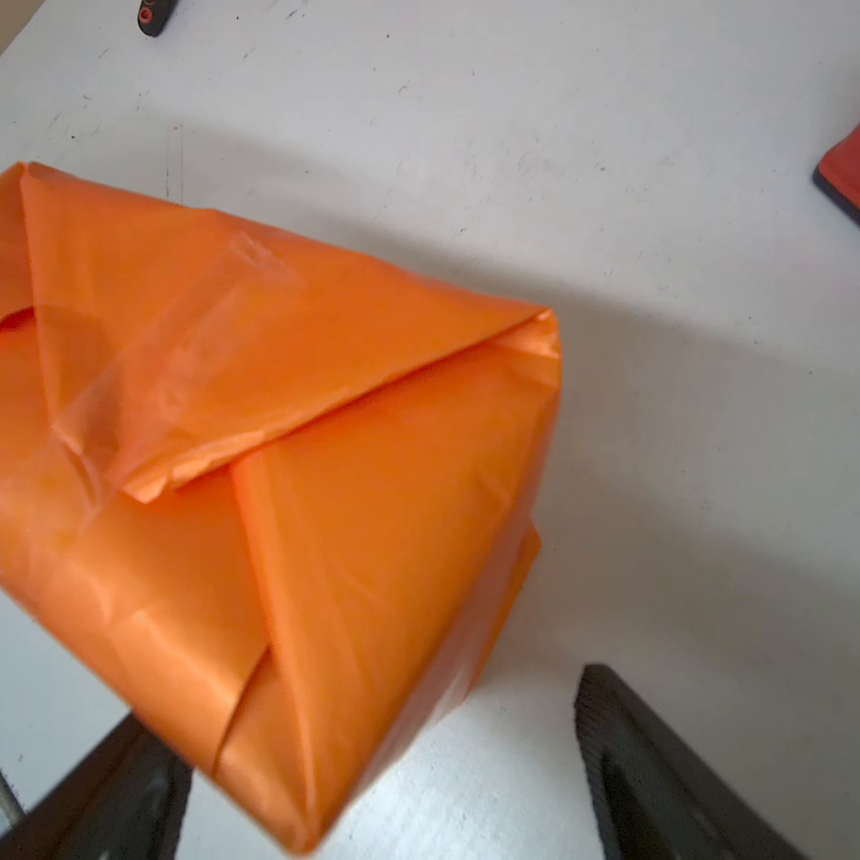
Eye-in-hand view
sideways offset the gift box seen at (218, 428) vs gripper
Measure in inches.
1.0 left
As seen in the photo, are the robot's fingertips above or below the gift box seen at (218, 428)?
below
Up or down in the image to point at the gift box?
up
